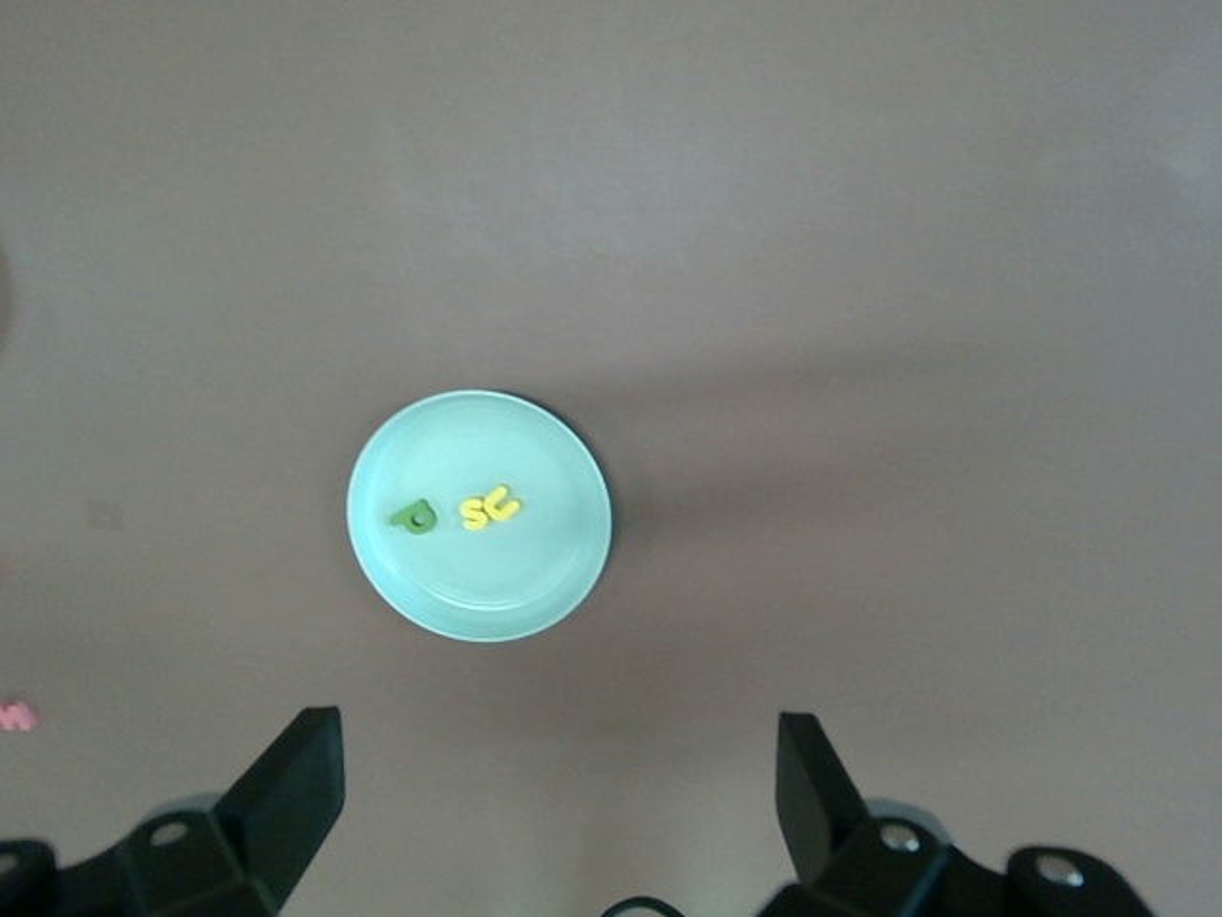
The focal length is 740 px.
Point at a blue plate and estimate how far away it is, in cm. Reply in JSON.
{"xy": [478, 495], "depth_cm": 57.2}
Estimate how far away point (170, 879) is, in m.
0.10
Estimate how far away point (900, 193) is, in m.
0.51
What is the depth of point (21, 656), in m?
0.63
